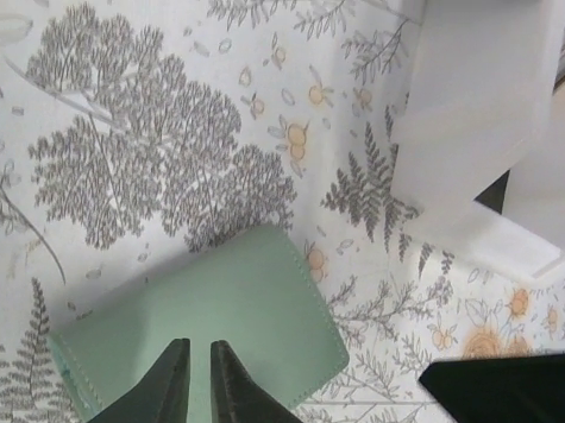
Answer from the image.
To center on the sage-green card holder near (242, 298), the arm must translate right.
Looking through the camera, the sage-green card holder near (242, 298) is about 20.2 cm away.
